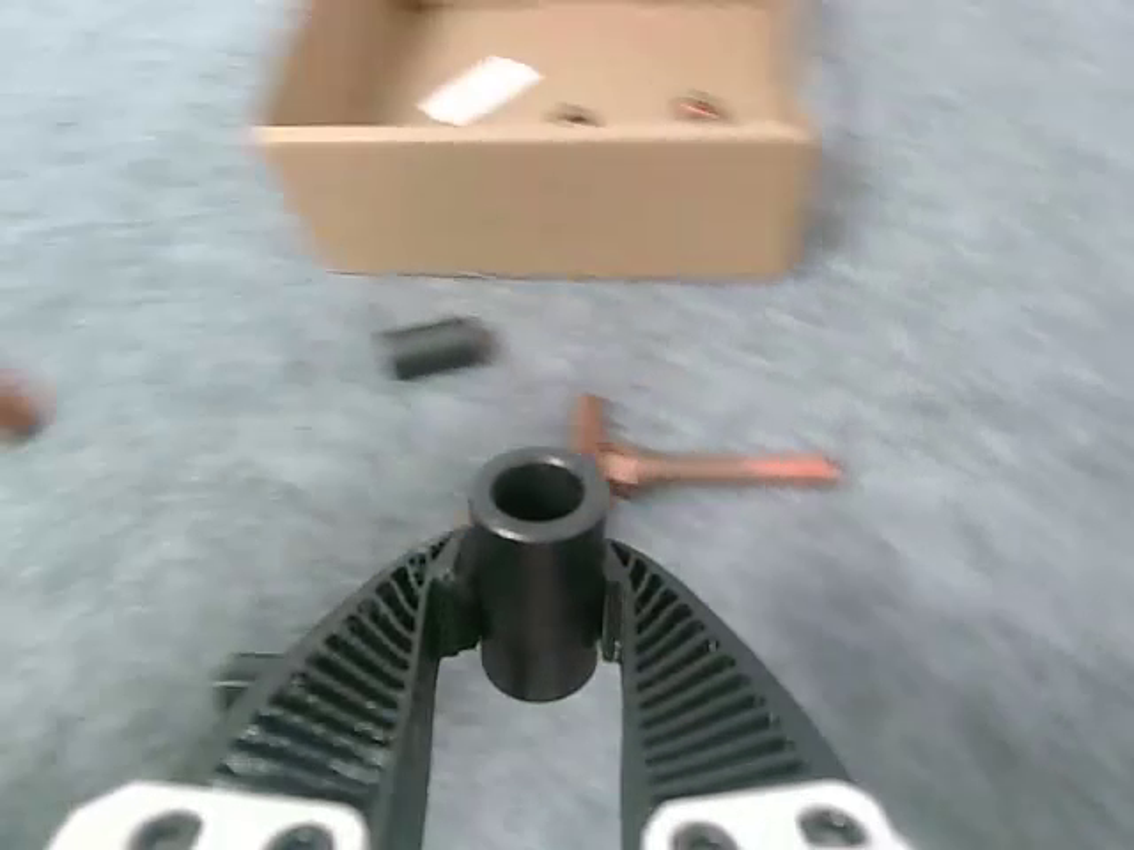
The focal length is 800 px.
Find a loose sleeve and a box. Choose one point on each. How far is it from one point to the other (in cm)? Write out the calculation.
Loose sleeve: at (436, 349), depth ≈ 28.6 cm
Box: at (530, 193), depth ≈ 27.9 cm
Offset across the image ≈ 6.4 cm
Depth offset = 28.6 - 27.9 = 0.7 cm
Distance = √(offset across the image² + depth offset²) = √(6.4² + 0.7²) = 6.4 cm
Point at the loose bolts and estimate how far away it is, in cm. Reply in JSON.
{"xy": [709, 470], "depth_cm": 25.7}
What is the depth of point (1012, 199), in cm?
32.1
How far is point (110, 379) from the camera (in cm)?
30.9
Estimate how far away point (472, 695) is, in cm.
23.5
